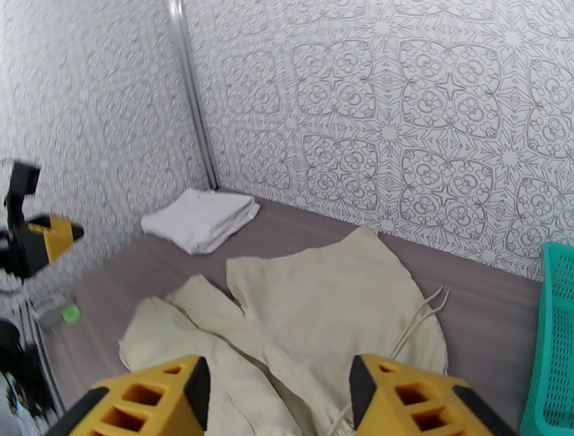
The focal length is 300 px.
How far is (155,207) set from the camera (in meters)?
0.859

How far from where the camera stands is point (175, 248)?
69.3 cm

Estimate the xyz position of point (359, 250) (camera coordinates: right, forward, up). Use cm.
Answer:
(14.4, 59.2, -5.9)

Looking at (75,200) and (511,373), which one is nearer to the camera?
(511,373)

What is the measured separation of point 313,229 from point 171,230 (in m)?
0.342

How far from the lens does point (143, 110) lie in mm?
740

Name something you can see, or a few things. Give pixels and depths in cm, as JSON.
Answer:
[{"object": "thin drawstring", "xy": [411, 328], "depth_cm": 41.1}]

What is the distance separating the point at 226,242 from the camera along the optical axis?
2.258 ft

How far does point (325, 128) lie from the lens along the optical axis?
629mm

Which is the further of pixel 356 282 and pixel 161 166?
pixel 161 166

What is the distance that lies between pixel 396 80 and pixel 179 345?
58.7 centimetres

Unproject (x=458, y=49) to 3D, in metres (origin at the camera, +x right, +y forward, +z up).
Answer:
(0.280, 0.364, 0.280)

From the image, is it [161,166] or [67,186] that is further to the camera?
[161,166]

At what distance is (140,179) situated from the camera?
798mm

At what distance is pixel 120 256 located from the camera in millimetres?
698

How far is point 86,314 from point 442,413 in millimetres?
681

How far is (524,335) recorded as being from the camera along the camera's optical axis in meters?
0.334

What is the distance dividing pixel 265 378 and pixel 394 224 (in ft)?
1.399
